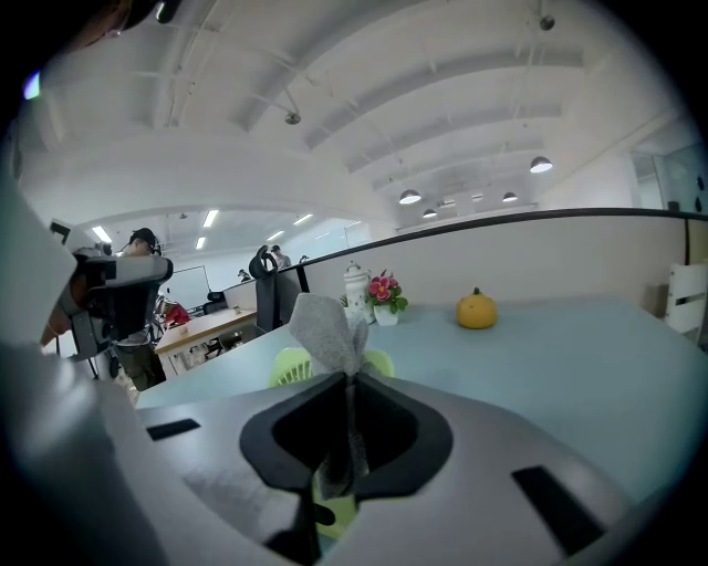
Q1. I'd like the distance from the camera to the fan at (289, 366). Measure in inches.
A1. I'd estimate 6.4 in.

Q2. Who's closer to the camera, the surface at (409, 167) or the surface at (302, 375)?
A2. Closer: the surface at (302, 375)

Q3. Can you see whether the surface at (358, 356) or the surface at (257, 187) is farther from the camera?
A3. That would be the surface at (257, 187).

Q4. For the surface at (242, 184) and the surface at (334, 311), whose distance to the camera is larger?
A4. The farther one is the surface at (242, 184).

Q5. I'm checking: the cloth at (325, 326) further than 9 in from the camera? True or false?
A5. False.

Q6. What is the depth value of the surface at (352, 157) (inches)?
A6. The depth is 137.8 in.

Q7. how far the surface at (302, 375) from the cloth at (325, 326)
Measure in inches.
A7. Just about 3.0 in.

